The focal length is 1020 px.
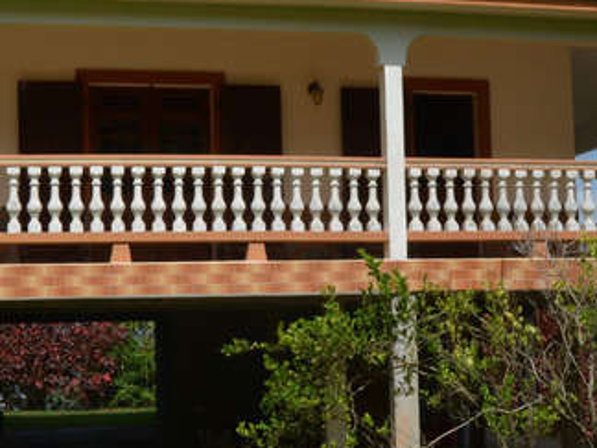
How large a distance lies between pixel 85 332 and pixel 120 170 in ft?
59.0

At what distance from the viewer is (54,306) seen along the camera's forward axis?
31.2ft

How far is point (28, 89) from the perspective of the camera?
1054 cm

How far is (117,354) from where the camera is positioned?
1042 inches

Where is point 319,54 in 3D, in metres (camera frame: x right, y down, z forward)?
(0.23, -1.85, 11.35)

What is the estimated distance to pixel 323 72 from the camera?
11.4 m

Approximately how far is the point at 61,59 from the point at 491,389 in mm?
5755

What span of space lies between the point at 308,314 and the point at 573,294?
470 centimetres

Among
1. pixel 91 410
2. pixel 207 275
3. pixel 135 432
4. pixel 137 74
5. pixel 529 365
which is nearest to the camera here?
pixel 529 365

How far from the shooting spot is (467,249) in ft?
38.0

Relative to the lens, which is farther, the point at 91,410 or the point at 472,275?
the point at 91,410

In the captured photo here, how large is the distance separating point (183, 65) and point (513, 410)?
5631mm

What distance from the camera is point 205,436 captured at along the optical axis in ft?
43.6

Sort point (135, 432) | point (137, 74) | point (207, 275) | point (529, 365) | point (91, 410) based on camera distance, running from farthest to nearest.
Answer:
point (91, 410), point (135, 432), point (137, 74), point (207, 275), point (529, 365)

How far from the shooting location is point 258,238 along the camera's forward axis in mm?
8864

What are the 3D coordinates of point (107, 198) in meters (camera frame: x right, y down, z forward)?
(-2.00, -0.27, 10.68)

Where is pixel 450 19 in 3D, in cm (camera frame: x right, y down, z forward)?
(138, -186, 952)

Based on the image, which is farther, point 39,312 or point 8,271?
point 39,312

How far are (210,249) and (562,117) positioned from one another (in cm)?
440

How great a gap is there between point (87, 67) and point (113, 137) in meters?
0.77

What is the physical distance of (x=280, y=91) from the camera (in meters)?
11.2

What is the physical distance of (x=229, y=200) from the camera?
36.6 feet
